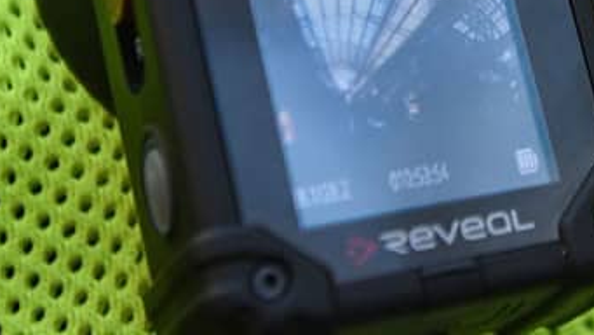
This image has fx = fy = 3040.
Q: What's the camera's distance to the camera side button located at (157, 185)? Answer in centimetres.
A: Its depth is about 36.9 cm.
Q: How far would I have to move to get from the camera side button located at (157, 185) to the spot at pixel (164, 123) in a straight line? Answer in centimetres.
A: Roughly 0.8 cm in a straight line.
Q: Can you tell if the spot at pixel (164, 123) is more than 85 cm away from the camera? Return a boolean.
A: false
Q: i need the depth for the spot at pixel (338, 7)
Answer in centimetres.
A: Maybe 38.0 cm.
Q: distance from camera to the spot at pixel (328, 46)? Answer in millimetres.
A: The camera is 378 mm from the spot at pixel (328, 46).
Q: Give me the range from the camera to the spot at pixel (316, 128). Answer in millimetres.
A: Somewhere near 373 mm.
